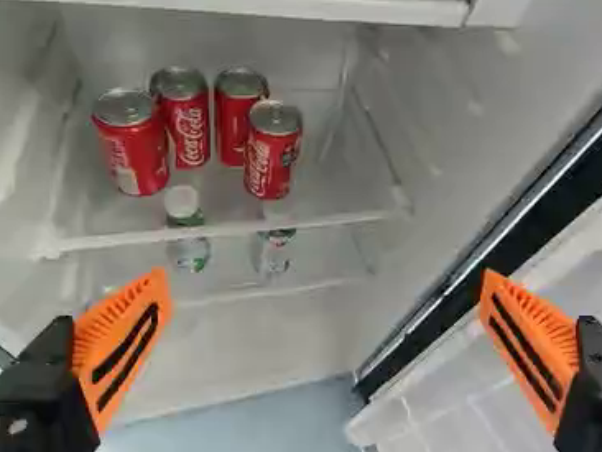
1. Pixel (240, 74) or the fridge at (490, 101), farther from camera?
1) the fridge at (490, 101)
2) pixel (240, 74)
2
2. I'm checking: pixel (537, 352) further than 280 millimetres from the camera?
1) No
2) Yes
1
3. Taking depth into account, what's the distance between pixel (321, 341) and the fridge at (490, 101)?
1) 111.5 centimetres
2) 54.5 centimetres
2
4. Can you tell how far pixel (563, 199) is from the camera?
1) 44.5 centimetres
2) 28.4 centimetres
2
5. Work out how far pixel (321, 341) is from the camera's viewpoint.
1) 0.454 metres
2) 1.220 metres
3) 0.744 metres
3
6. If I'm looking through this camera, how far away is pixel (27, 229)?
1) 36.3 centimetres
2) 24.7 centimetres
1
